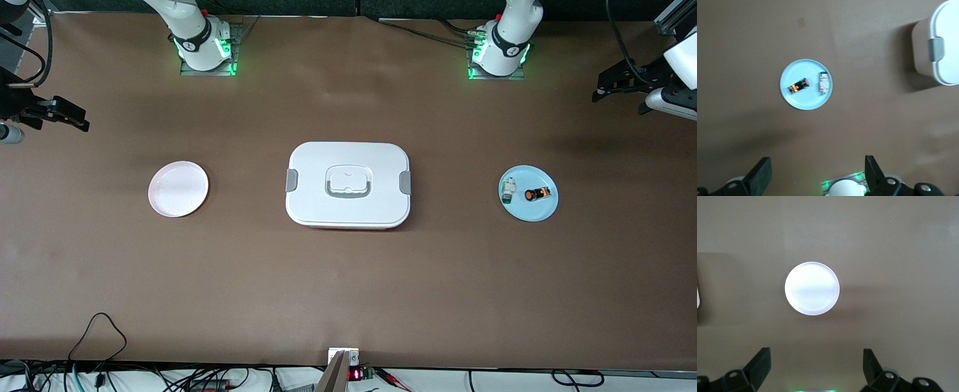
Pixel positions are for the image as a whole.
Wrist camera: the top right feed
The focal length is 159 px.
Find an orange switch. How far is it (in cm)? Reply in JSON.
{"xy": [799, 86], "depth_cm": 55.5}
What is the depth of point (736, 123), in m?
0.595
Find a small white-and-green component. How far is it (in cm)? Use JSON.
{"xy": [824, 82], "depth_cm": 55.9}
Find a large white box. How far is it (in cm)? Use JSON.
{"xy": [942, 45], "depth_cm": 44.5}
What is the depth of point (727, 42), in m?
0.531
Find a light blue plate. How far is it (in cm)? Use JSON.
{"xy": [804, 104], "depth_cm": 59.8}
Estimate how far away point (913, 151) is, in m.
0.691
